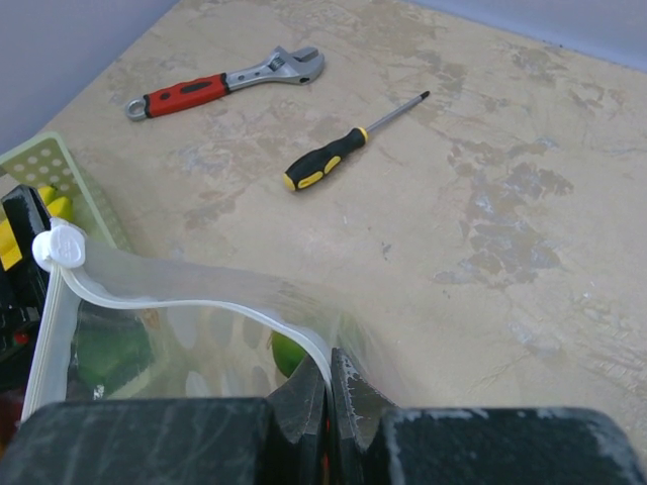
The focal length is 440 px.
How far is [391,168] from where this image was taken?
18.56 inches

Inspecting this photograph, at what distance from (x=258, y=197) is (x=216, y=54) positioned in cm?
24.7

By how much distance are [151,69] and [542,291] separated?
1.830 ft

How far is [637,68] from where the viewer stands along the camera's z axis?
0.490 meters

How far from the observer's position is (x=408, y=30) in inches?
22.20

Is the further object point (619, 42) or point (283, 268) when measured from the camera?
point (619, 42)

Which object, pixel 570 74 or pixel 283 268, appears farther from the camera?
pixel 570 74

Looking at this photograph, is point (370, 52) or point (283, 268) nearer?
point (283, 268)

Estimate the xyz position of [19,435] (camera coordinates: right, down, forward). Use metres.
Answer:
(-0.022, 0.014, 0.032)

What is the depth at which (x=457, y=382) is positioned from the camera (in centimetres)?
36.4

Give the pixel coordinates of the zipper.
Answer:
(193, 301)

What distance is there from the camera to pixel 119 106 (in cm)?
57.9

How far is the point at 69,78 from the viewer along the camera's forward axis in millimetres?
602

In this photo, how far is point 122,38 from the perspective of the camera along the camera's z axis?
0.632m

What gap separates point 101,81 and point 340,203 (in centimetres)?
39.6

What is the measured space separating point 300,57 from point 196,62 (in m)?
0.150

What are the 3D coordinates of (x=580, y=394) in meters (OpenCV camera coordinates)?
(0.209, 0.123, 0.345)

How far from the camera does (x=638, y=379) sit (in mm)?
343
